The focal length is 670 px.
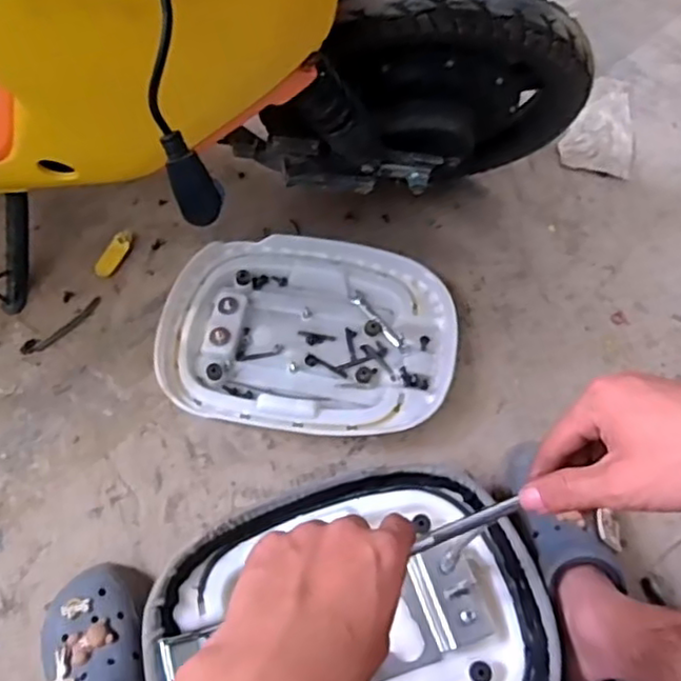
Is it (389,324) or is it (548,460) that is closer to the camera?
(548,460)

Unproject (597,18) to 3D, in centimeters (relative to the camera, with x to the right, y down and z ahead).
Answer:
(42.5, -53.5, 114.1)

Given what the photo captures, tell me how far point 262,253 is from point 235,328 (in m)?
0.12

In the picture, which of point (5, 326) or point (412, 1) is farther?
point (5, 326)

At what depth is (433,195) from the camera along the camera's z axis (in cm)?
97.3

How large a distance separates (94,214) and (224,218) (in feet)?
0.63

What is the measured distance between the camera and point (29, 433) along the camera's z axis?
796 millimetres

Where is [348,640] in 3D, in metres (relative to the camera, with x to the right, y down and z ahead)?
(0.003, 0.125, 0.283)

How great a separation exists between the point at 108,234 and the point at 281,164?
0.32 meters

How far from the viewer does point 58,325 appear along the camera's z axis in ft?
2.84

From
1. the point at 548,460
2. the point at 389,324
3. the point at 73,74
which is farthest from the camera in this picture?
the point at 389,324

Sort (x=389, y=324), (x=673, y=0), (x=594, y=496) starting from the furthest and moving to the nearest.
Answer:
(x=673, y=0) → (x=389, y=324) → (x=594, y=496)

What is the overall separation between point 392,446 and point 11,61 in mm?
546

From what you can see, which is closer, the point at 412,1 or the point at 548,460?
the point at 548,460

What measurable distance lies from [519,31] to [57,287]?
25.39 inches

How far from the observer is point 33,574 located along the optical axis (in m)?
0.72

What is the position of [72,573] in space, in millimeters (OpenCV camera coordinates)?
(-295, 255, 725)

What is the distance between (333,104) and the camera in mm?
626

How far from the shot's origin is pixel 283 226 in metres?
0.95

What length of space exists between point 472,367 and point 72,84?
54.6 centimetres

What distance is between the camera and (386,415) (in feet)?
2.55

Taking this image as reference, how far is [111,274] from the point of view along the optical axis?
2.975ft

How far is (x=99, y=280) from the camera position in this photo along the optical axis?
90.2 cm
